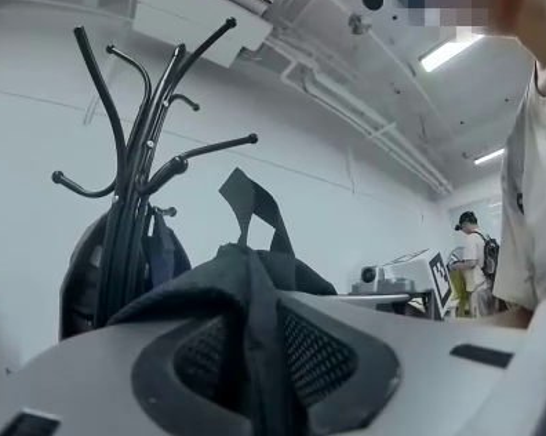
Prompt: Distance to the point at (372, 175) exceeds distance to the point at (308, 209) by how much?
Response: 2.9 ft

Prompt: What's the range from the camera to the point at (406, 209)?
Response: 10.7 ft

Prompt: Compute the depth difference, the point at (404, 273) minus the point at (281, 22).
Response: -3.7 ft

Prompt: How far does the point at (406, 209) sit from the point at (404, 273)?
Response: 12.2 ft

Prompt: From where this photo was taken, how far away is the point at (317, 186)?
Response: 6.6 ft

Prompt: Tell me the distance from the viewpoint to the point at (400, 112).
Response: 9.9 ft

